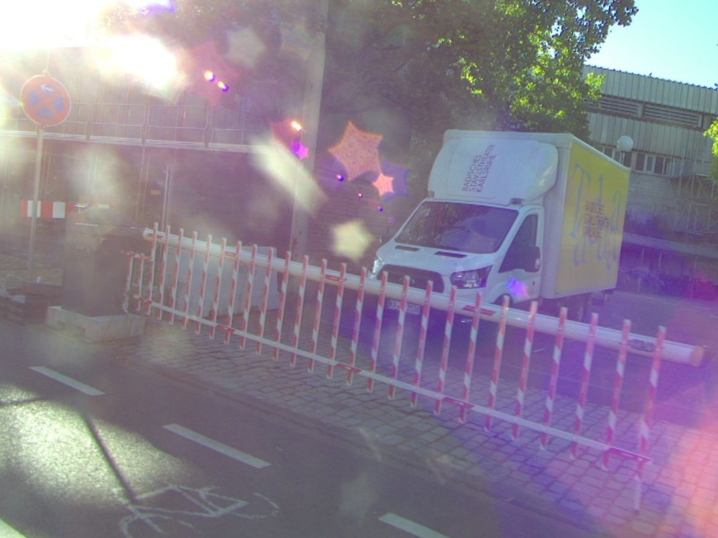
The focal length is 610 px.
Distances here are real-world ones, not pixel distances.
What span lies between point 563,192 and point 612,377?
9.56ft

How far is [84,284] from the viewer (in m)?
7.32

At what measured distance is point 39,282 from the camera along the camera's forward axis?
1114cm

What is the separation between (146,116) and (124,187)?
10.1 feet

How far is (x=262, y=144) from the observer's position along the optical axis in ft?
56.5

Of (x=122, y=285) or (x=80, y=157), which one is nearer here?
(x=122, y=285)

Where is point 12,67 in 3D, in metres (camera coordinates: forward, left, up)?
(23.36, 12.58, 7.12)

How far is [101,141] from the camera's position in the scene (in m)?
19.0

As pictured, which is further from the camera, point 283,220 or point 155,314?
point 283,220

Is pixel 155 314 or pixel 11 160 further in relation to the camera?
pixel 11 160

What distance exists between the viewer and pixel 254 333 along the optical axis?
28.0 feet

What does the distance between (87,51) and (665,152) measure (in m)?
39.7

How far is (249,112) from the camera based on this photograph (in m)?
14.4

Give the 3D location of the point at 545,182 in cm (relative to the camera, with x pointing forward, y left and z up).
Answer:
(886, -282, 126)

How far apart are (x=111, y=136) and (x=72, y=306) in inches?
576

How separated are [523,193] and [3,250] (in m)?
12.9

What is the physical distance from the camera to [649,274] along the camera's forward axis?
32928 mm

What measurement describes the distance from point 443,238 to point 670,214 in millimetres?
40488

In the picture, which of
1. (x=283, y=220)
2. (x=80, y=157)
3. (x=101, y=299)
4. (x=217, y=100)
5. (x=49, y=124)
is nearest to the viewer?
(x=101, y=299)

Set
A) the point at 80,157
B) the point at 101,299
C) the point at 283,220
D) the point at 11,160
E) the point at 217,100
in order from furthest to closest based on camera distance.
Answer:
the point at 11,160 > the point at 80,157 > the point at 217,100 > the point at 283,220 > the point at 101,299

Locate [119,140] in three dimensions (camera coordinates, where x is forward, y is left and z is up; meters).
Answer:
(18.53, 6.96, 3.68)

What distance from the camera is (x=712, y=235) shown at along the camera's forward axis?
132 ft

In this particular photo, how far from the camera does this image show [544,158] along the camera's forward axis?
29.4 feet
